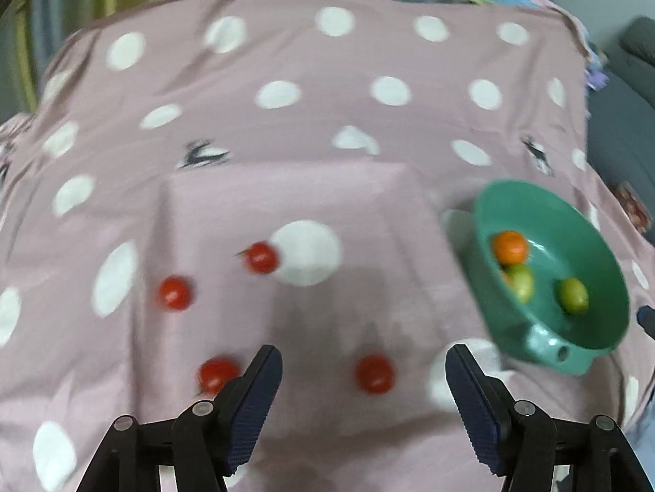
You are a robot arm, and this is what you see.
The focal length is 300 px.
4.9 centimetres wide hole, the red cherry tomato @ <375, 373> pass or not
yep
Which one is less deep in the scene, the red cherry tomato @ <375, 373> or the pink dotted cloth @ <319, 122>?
I'd say the red cherry tomato.
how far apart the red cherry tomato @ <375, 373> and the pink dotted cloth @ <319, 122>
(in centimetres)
I'd say 35.1 centimetres.
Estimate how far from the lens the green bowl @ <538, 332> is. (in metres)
Estimated at 0.182 metres.
